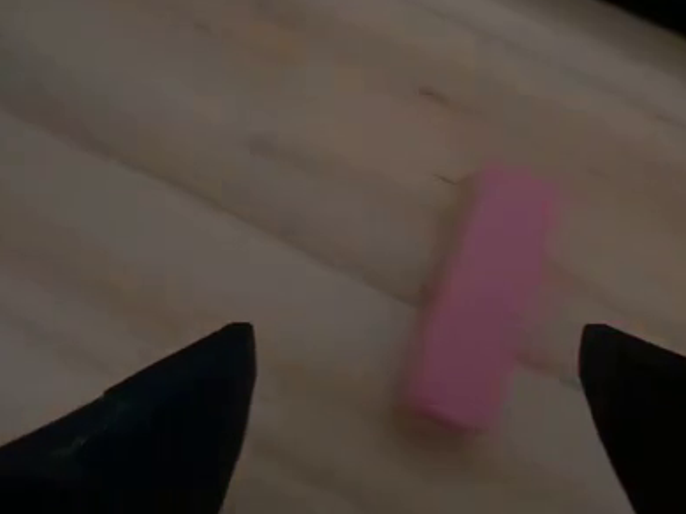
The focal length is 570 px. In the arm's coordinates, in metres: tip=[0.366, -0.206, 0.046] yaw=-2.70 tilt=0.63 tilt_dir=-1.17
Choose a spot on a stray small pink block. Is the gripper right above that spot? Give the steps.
Stray small pink block: pixel (470, 338)
Going straight down, the gripper lands at: (399, 362)
Error right in the image ~ 0.018 m
Error up in the image ~ 0.006 m
Image right, in the arm's axes = (cos(yaw), sin(yaw)) = (cos(-2.70), sin(-2.70)) = (-0.904, -0.427)
Image up, in the arm's axes = (-sin(yaw), cos(yaw)) = (0.427, -0.904)
Move = error right * image right + error up * image up = 0.018 * (-0.904, -0.427) + 0.006 * (0.427, -0.904) = (-0.014, -0.013) m
Goal = tip + move = (0.366, -0.206) + (-0.014, -0.013) = (0.352, -0.219) m
Length of the move = sqrt((-0.014)**2 + (-0.013)**2) = 0.019 m
Lined up (within 0.02 m)? 0.019 < 0.02, so yes
